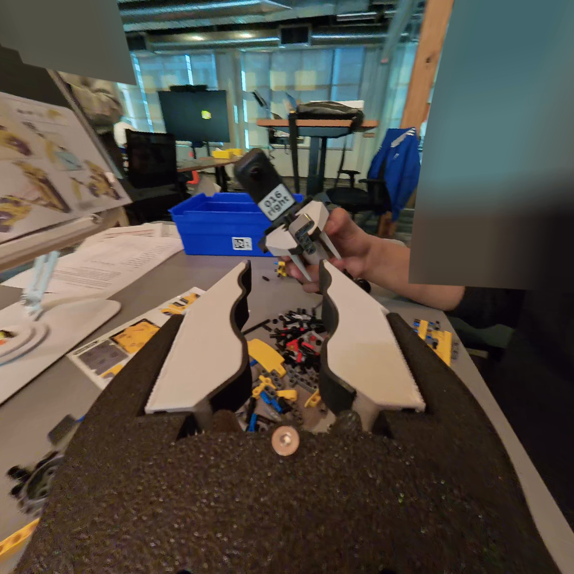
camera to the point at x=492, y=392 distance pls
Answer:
approx. 31.4 cm
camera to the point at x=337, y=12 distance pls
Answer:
approx. 387.8 cm
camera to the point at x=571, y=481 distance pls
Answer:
approx. 21.1 cm
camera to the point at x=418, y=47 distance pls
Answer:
approx. 208.1 cm
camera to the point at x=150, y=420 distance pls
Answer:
approx. 5.9 cm
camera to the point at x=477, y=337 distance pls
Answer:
approx. 44.6 cm
